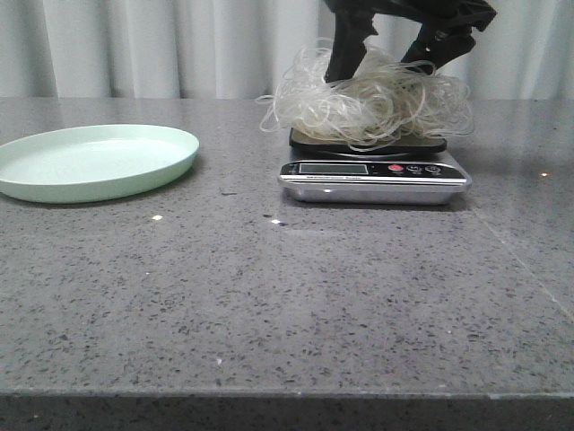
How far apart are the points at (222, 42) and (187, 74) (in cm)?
11.2
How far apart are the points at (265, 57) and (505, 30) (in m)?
0.429
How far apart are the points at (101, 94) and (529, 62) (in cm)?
73.7
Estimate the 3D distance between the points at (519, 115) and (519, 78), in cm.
6.3
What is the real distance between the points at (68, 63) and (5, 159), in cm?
40.2
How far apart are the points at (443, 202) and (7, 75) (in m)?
0.774
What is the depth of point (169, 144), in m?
0.474
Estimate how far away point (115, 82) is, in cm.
81.9
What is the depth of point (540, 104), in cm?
76.4
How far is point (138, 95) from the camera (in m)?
0.767
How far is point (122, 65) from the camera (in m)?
0.809
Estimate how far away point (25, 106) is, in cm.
78.7
